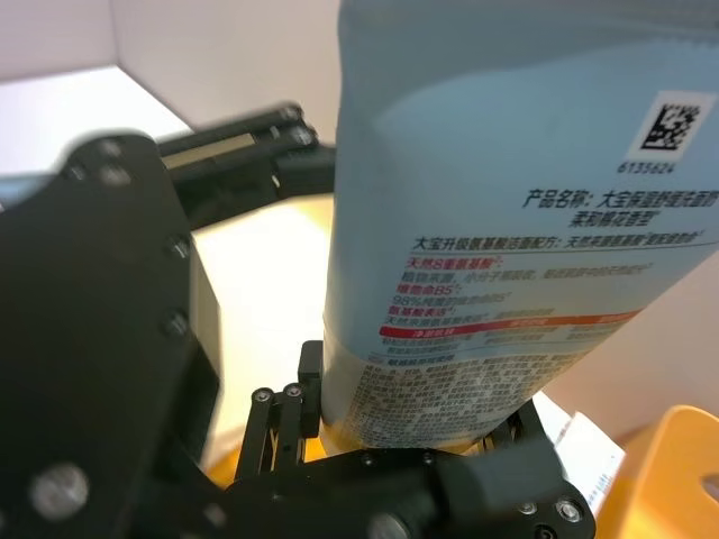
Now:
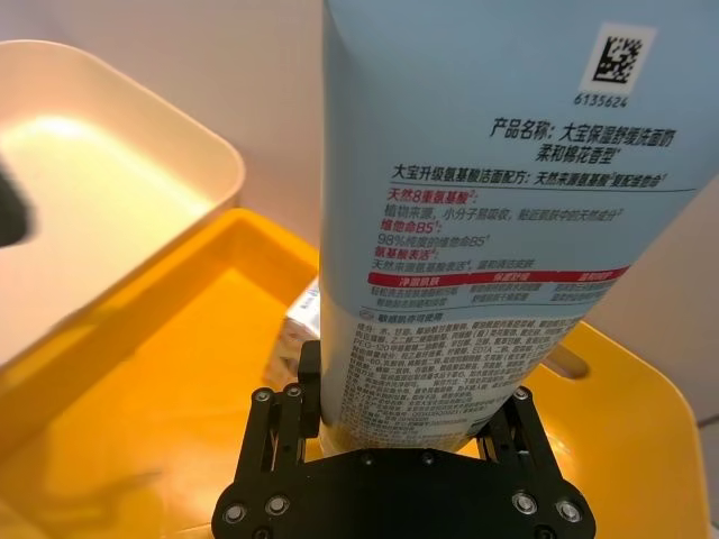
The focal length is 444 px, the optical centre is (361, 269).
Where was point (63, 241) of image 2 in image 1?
[257, 315]
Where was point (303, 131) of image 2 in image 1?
hidden
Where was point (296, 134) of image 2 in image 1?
hidden
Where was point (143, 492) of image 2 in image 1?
out of view
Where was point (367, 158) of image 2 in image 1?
moved
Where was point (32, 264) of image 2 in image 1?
[232, 334]
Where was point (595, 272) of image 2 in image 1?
on the gripper
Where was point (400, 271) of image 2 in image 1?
moved
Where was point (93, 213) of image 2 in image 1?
[282, 290]
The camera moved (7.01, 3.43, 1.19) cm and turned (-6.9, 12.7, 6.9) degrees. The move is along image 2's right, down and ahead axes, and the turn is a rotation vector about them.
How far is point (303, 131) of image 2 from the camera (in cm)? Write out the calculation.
In image 1: hidden, so can't triangulate
Estimated depth: about 35.4 cm
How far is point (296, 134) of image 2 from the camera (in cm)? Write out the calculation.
In image 1: hidden, so can't triangulate
Estimated depth: about 35.8 cm
